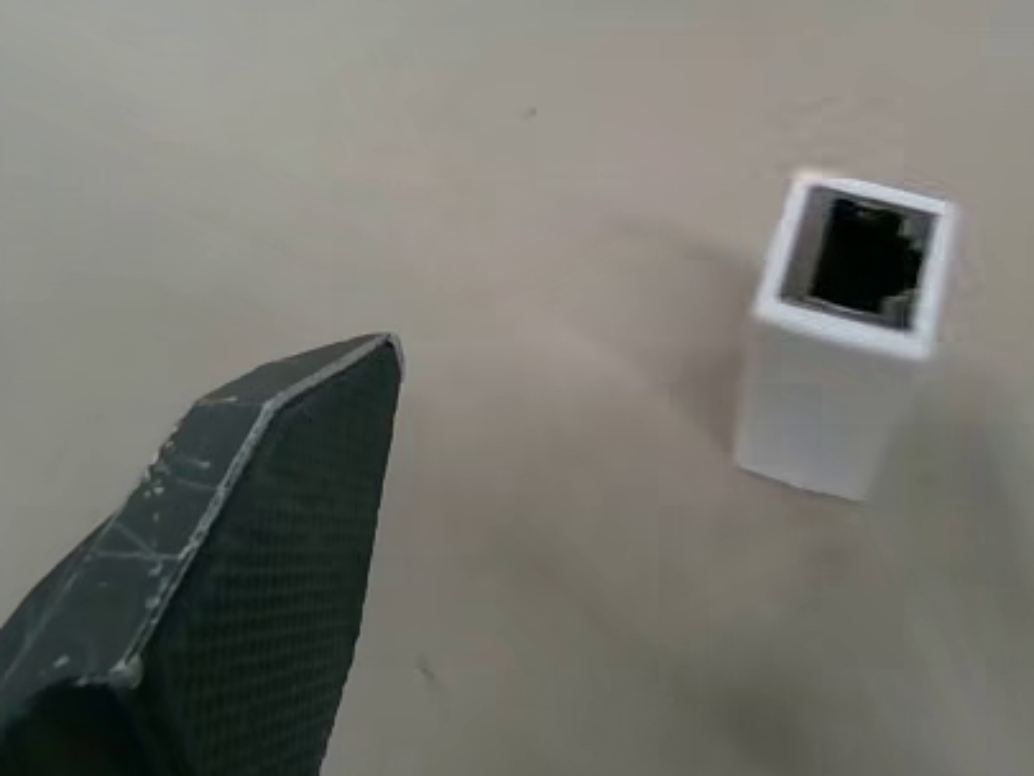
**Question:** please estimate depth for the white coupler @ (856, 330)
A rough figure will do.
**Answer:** 4 in

